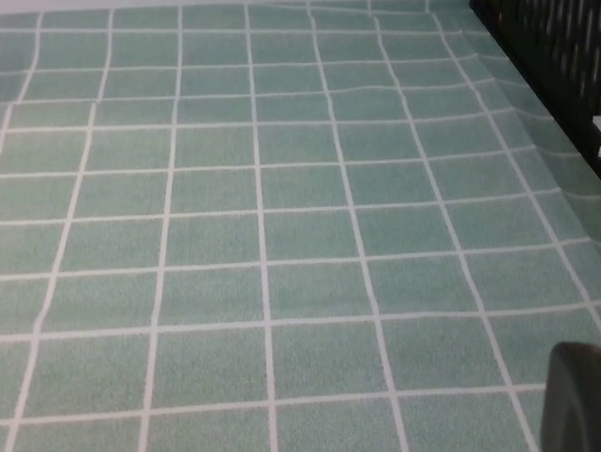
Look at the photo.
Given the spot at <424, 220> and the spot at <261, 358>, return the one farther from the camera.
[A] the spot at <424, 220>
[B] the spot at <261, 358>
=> [A] the spot at <424, 220>
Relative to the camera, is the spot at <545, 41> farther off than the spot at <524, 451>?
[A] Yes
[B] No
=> [A] Yes
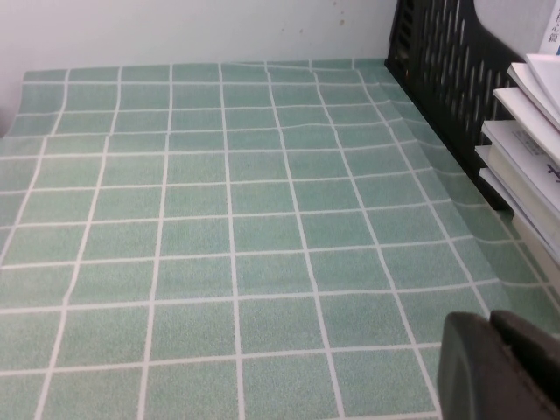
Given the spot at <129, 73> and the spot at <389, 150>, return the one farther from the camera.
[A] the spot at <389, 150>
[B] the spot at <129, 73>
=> [B] the spot at <129, 73>
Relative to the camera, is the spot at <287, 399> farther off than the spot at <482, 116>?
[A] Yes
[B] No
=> [B] No
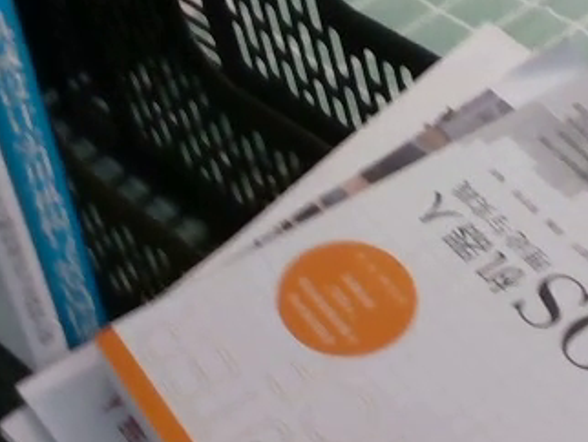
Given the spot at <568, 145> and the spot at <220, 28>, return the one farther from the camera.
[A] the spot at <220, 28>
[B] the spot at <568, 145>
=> [A] the spot at <220, 28>
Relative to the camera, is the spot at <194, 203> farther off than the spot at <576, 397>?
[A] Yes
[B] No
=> [A] Yes
